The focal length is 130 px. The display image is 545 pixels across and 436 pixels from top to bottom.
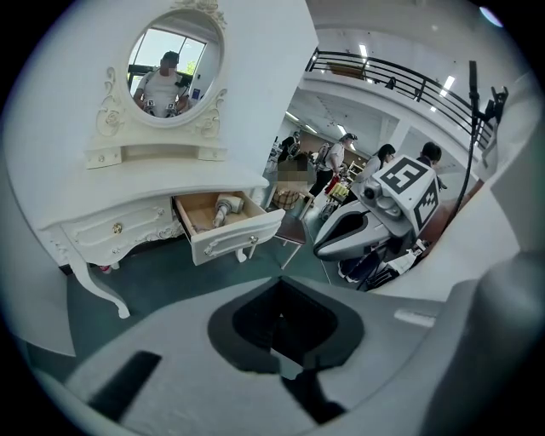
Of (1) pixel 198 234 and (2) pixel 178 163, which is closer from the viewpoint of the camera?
(1) pixel 198 234

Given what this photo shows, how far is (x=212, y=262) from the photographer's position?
1.002 metres

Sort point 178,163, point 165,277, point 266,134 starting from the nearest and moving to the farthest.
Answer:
1. point 178,163
2. point 165,277
3. point 266,134

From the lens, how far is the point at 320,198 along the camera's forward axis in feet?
11.268

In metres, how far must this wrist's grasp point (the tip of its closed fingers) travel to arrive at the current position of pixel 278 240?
1.456

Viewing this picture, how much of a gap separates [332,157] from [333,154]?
0.053 m

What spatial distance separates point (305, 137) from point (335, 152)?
3.099 meters

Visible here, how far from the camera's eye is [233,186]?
546 millimetres

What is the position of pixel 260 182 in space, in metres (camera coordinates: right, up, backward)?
(-0.084, 0.187, -0.680)

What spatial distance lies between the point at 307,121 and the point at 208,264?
548.2 centimetres

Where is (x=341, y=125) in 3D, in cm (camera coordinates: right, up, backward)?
(240.7, 333.7, -379.5)

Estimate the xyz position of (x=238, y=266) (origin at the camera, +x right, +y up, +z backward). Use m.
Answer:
(-0.334, -0.436, -1.078)

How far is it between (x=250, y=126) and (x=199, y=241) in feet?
3.074

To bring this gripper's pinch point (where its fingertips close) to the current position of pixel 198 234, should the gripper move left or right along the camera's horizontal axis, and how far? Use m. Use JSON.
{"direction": "left", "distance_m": 0.217}

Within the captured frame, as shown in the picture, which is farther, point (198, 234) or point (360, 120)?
point (360, 120)

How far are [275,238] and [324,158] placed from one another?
6.654ft

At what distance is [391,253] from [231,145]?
3.435ft

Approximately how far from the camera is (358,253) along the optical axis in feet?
0.529

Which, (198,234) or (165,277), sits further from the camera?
(165,277)

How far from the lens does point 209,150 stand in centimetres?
62.2

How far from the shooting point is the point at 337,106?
9.663ft

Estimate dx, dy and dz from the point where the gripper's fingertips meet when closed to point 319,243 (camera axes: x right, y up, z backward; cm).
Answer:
(5.8, 1.4, -7.6)

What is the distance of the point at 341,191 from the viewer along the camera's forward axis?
417.9 centimetres

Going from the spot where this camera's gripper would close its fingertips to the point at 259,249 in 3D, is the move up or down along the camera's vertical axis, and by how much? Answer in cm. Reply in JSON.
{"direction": "down", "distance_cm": 28.5}

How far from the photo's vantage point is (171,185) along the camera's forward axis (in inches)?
14.83

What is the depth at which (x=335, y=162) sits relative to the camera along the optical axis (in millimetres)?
2348

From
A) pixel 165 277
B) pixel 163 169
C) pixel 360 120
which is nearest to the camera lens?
pixel 163 169
